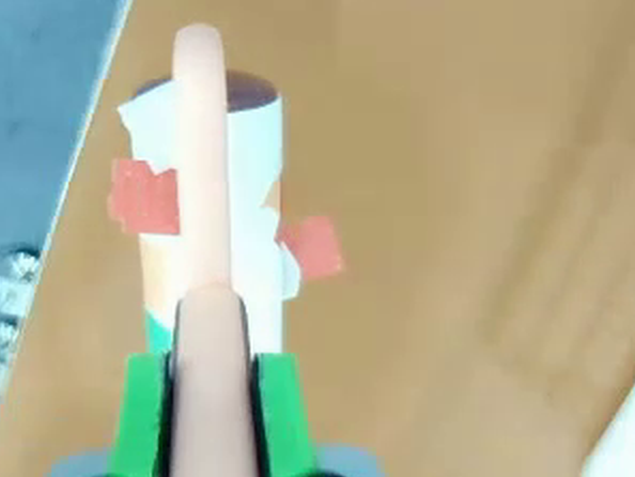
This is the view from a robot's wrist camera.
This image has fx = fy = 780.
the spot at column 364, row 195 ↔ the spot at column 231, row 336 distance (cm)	28.1
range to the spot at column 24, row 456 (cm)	48.3
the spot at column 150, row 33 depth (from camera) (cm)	39.6
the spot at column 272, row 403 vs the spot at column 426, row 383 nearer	spot at column 272, row 403
